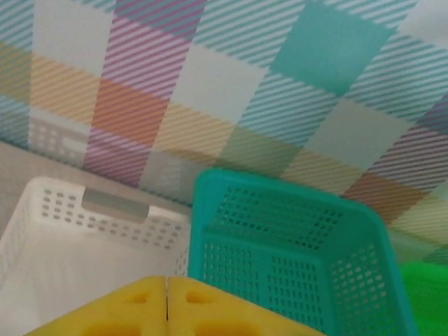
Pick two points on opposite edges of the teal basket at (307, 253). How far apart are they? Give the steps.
Physical size: about 28.8 cm
Opposite edges: (196, 187), (416, 330)
Apparent size = sqrt((416 - 196)^2 + (330 - 187)^2) = 262 px
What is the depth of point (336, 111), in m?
0.455
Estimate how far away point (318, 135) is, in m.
0.484
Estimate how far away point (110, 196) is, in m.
0.484
